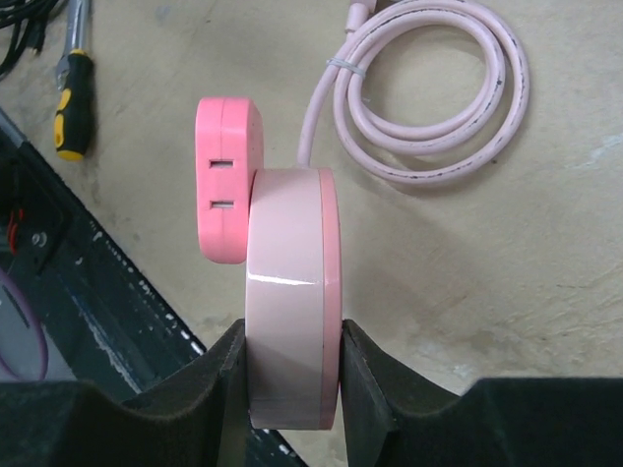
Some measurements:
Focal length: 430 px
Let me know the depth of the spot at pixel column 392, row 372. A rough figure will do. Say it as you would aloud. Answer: nine centimetres
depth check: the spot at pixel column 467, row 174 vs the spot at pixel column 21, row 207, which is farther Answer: the spot at pixel column 21, row 207
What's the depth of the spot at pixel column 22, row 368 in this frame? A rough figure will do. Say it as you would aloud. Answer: forty centimetres
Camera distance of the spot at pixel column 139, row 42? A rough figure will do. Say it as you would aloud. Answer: thirty-six centimetres
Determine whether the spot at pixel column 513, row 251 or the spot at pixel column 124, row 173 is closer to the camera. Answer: the spot at pixel column 513, row 251
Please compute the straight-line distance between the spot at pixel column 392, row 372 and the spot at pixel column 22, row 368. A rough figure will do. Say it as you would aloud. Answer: forty-four centimetres
